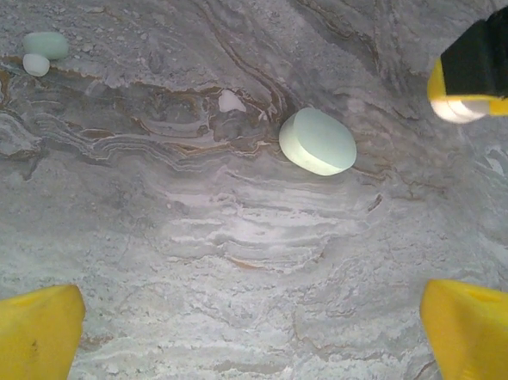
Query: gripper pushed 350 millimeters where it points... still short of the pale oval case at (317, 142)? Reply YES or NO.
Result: NO
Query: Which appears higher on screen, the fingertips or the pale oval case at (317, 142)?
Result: the pale oval case at (317, 142)
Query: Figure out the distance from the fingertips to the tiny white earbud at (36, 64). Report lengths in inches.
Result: 6.6 inches
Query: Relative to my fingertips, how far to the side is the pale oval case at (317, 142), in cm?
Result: right by 4.7 centimeters
